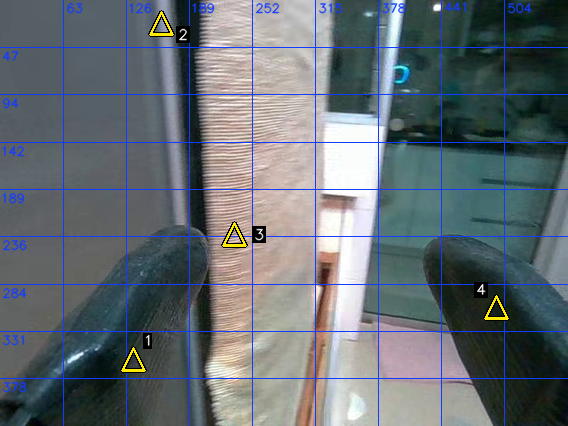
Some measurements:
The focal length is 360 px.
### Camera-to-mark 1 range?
I'd say 61 mm.

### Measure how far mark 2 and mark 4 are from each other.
~145 mm

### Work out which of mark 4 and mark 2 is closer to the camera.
mark 4

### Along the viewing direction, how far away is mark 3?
Somewhere near 183 mm.

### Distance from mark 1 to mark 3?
~122 mm

